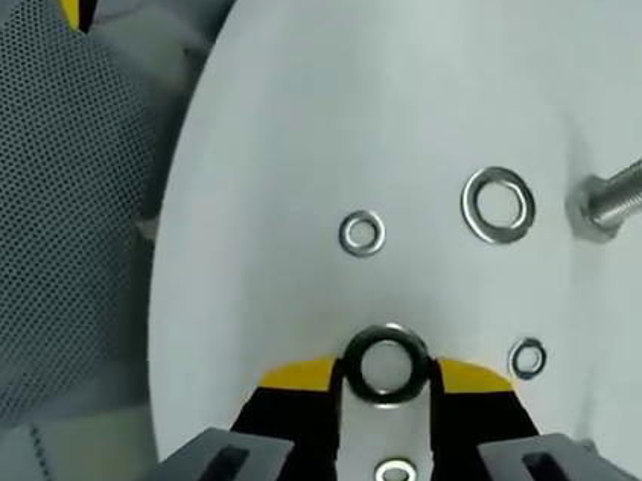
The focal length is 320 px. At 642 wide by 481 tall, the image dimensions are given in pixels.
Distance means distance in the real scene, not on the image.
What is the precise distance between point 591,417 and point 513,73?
7.33 inches

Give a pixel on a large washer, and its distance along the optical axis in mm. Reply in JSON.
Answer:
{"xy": [498, 204], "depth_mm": 125}

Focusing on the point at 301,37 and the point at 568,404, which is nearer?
the point at 568,404

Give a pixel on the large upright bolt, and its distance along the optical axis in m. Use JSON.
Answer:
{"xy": [632, 192], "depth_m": 0.076}

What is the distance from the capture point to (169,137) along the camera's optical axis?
7.00 inches

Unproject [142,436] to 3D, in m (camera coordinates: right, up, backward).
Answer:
(-0.110, -0.114, -0.143)

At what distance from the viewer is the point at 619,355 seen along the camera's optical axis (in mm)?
99

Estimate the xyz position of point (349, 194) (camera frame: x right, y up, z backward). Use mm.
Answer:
(12, 20, -139)

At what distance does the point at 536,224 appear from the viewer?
0.120m

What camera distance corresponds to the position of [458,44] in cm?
14.4

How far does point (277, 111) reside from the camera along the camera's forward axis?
0.506 feet

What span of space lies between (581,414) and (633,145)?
0.501 ft

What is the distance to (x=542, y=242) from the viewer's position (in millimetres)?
118

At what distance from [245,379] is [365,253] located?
0.078m

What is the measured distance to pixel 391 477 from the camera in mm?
112

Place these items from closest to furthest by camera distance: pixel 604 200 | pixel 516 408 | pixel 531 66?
1. pixel 516 408
2. pixel 604 200
3. pixel 531 66

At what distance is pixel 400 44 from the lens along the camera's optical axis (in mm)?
150

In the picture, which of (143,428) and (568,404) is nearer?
(568,404)

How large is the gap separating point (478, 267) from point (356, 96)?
99mm
